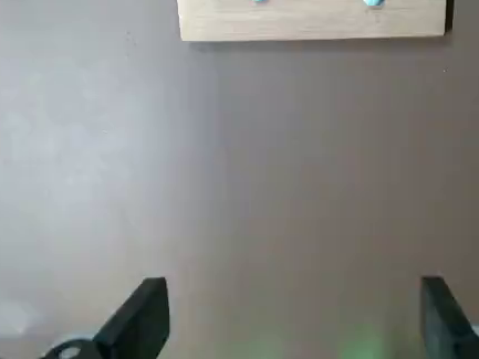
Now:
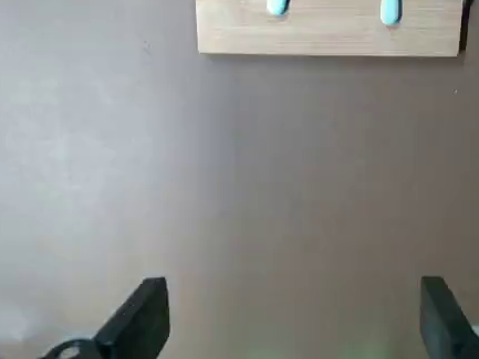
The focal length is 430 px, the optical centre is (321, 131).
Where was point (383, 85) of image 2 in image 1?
[369, 68]
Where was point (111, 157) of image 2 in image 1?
[100, 150]
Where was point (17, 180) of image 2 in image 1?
[9, 176]
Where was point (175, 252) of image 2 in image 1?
[169, 243]
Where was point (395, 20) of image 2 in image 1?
[378, 1]
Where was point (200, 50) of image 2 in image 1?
[183, 39]
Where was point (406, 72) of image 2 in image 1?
[392, 53]
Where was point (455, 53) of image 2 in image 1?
[441, 32]
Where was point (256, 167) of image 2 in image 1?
[245, 155]
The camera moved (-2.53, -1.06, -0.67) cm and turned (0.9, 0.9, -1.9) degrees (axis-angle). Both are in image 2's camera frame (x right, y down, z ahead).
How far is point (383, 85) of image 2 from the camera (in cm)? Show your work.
Match in image 1: (369, 68)
Lens distortion: small
With the camera's turn undone = (369, 68) rotated by (-0.9, -0.9, 1.9) degrees = (364, 76)
Parallax in x = 364 - 383 = -19 px
Pixels from centre = 364 - 321 = 43 px
Depth = (focal length · move right - pixels from centre · move ahead) / parallax = (430 · (-2.53) - 43 · (-0.67)) / (-19) = (-1087.9 - (-28.81)) / (-19) = -1059.09 / (-19) = 55.7 cm
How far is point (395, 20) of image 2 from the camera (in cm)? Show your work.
Match in image 1: (378, 1)
Lens distortion: small
With the camera's turn undone = (378, 1) rotated by (-0.9, -0.9, 1.9) degrees = (375, 10)
Parallax in x = 375 - 395 = -20 px
Pixels from centre = 375 - 321 = 54 px
Depth = (focal length · move right - pixels from centre · move ahead) / parallax = (430 · (-2.53) - 54 · (-0.67)) / (-20) = (-1087.9 - (-36.18)) / (-20) = -1051.72 / (-20) = 52.6 cm
